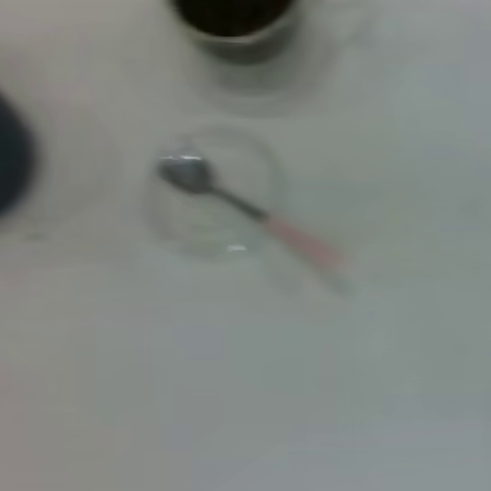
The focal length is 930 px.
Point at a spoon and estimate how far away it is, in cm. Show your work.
Location: (189, 173)
Opposite edges: (162, 157), (342, 261)
Apparent span = √((342 − 162)² + (261 − 157)²) = 208 px
Actual span ≈ 13.1 cm
Depth = focal length × actual span ÷ apparent span = 930 × 13.1 ÷ 208 = 58.6 cm
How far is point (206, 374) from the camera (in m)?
0.539
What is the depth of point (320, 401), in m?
0.529
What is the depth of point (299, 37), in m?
0.595
